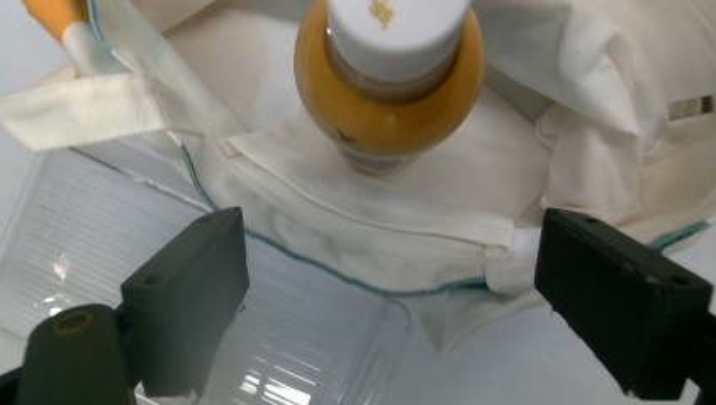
Okay, the point at (513, 188) versus the point at (667, 351): which one's closer to the camera?
=> the point at (667, 351)
How far away from the viewer does the point at (564, 282) sit? Give it in mm.
=> approximately 86 mm
Give me the depth of the point at (389, 258). Give it in mm.
=> approximately 152 mm
Give an estimate of the distance between the point at (389, 258) and the point at (564, 282). Give it in mm.
=> approximately 75 mm
What's the distance from my viewpoint to the point at (638, 19)? Give it in mm.
=> approximately 175 mm
Is the point at (486, 216) less than 400 mm away from where the picture was taken?
=> yes
Would you say the point at (72, 48) lies more than 70 mm from where the camera is?
=> yes
